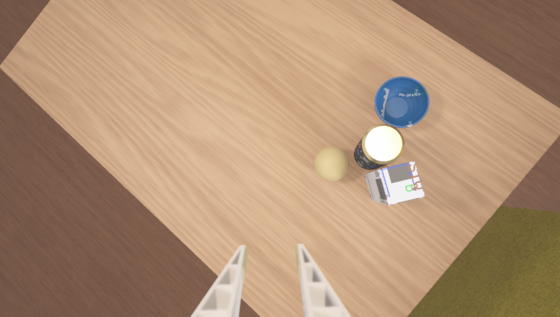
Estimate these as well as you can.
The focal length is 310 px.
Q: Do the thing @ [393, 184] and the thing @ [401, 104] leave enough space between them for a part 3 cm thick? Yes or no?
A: Yes.
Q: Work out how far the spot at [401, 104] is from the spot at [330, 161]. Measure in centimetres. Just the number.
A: 17
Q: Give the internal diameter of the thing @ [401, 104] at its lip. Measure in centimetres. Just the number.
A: 8
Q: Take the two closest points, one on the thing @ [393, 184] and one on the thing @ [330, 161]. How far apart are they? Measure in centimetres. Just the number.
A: 3
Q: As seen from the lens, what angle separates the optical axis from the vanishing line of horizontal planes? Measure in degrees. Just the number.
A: 80
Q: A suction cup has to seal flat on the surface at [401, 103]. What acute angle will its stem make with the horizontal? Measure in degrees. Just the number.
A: 90
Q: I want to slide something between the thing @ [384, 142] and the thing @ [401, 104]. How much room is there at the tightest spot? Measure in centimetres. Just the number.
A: 2
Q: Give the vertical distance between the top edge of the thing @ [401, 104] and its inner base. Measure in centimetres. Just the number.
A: 4
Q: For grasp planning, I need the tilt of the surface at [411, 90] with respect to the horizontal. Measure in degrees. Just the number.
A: 57
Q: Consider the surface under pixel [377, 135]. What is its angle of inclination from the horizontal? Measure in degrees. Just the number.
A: 0
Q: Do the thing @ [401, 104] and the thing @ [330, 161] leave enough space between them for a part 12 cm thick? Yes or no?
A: No.
